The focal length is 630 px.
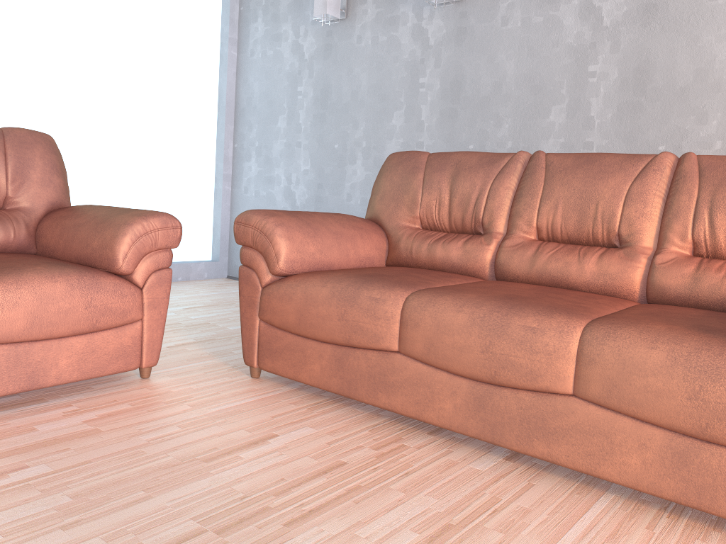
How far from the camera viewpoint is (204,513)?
1.41 m

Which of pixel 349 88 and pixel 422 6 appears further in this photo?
pixel 349 88

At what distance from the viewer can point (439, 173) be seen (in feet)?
8.93

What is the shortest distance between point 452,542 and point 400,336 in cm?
73

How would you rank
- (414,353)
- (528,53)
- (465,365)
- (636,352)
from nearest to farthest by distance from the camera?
(636,352), (465,365), (414,353), (528,53)

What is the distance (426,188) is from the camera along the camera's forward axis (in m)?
2.72

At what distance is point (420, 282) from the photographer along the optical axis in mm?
2157

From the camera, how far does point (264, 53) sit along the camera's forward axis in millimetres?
4751

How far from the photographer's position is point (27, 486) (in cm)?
148

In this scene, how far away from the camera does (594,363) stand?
1.60 m

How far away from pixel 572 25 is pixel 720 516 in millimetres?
2660

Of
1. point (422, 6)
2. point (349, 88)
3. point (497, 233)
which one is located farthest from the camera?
point (349, 88)

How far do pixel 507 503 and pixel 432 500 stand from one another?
0.62 ft

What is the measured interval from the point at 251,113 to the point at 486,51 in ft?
6.59

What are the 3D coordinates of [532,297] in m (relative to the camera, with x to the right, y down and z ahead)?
(0.52, 0.08, 1.94)

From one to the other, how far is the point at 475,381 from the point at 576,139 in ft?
6.53

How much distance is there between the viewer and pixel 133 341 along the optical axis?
7.39 ft

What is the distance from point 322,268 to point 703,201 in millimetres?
1355

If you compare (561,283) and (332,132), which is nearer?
(561,283)

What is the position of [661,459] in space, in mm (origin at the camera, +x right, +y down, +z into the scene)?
(721, 452, 1517)

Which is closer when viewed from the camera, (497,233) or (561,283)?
(561,283)

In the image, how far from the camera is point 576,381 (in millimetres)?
1639

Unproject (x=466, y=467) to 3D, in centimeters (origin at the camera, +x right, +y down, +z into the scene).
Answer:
(29, 55, 176)
